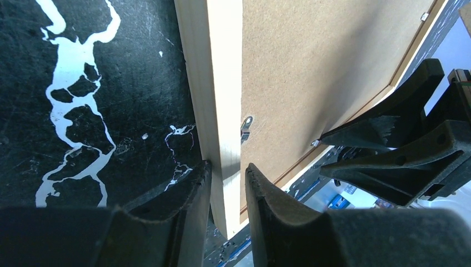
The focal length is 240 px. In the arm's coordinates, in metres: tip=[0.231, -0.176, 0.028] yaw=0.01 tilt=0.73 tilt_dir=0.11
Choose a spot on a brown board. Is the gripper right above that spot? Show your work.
Brown board: at (324, 47)
Where the gripper would land: (227, 164)
Error right in the picture ≈ 0.094 m
Error up in the picture ≈ 0.043 m
Picture right, in the arm's axes = (cos(yaw), sin(yaw)) = (cos(0.01), sin(0.01)) = (1.000, 0.010)
Picture up, in the arm's axes = (-sin(yaw), cos(yaw)) = (-0.010, 1.000)
Move = error right × picture right + error up × picture up = 0.094 × (1.000, 0.010) + 0.043 × (-0.010, 1.000) = (0.094, 0.044) m
Target = tip + move = (0.231, -0.176) + (0.094, 0.044) = (0.325, -0.132) m
Length of the move = √(0.094² + 0.044²) = 0.104 m
Lined up (within 0.02 m)? 0.104 ≥ 0.02, so no
